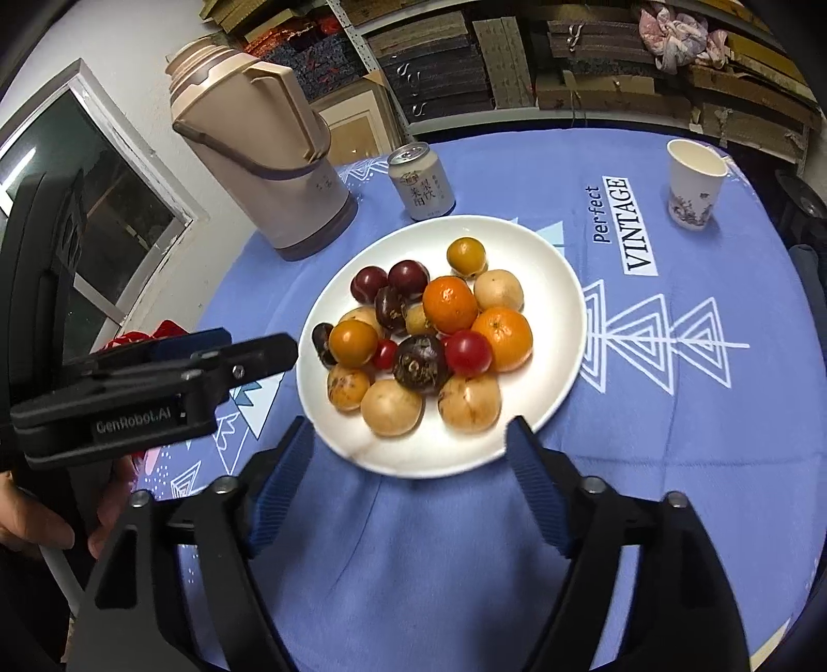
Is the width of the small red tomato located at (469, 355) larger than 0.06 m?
no

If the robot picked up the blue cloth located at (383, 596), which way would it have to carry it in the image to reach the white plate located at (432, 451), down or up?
up

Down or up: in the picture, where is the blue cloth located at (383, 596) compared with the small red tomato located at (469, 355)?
down

